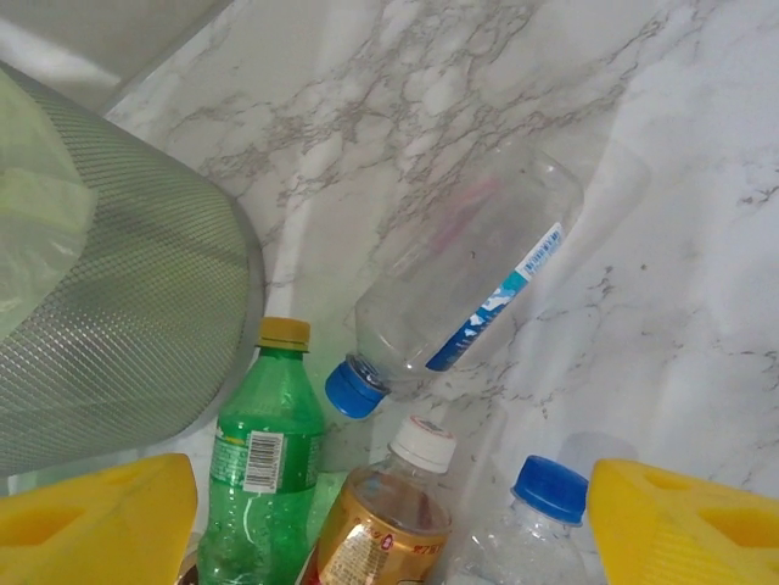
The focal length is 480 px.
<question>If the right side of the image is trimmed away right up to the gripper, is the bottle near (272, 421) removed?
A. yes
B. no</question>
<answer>B. no</answer>
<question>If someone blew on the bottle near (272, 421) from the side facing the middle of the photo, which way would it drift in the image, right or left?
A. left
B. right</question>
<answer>A. left</answer>
